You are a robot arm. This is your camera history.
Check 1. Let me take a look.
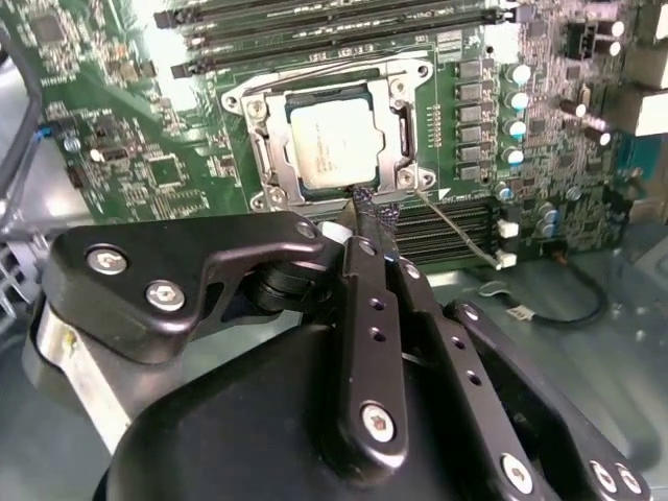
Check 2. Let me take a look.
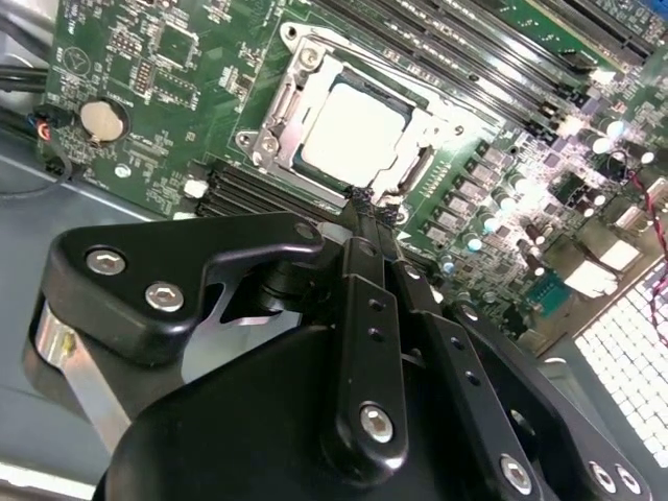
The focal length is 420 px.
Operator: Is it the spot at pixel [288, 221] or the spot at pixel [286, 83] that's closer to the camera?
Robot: the spot at pixel [288, 221]
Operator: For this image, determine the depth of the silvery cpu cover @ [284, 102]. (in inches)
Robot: ~7.8 inches
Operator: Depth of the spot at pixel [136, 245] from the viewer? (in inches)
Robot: ~3.1 inches
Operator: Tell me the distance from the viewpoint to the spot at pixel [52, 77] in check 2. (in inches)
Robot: ~7.8 inches
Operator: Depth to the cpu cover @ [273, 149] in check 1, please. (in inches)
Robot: ~8.3 inches
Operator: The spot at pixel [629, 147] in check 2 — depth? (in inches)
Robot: ~8.4 inches
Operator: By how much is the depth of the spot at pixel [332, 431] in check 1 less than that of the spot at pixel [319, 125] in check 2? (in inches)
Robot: 5.5 inches
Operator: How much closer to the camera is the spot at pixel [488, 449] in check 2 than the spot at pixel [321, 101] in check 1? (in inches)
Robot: 5.3 inches
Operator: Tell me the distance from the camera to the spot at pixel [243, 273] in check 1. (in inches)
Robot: ~3.8 inches
